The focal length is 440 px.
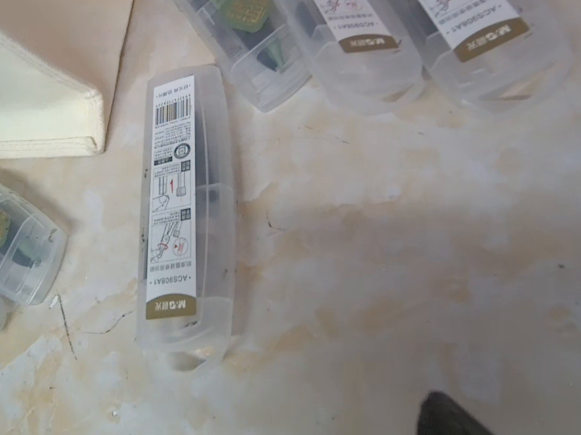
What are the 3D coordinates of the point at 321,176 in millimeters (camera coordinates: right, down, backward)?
(12, -18, -205)

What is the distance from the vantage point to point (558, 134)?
185 mm

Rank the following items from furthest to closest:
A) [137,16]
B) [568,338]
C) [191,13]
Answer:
[137,16]
[191,13]
[568,338]

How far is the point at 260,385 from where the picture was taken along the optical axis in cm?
18.6

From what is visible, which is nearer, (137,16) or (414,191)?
(414,191)

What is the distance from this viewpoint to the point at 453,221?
18.5 cm

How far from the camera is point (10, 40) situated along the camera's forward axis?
181 mm

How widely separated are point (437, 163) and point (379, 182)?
2.3cm

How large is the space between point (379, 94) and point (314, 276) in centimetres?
7.3

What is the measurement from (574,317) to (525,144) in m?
0.06

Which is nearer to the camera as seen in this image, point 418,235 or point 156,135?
point 418,235

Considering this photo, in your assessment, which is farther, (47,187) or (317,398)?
(47,187)

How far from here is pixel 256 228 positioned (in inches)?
8.07

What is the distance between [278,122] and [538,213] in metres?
0.11

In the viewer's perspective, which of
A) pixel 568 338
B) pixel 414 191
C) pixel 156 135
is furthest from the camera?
pixel 156 135

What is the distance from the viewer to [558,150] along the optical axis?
18.4 cm

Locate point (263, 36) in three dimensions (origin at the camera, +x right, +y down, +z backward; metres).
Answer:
(-0.014, -0.084, -0.212)

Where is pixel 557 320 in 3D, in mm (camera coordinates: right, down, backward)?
(84, 30, -169)

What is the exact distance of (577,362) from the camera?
16.5cm

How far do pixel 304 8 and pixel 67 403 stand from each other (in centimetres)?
20.3

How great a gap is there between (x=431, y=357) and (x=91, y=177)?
0.19 metres

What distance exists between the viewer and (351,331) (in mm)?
183

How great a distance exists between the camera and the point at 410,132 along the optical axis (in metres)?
0.20
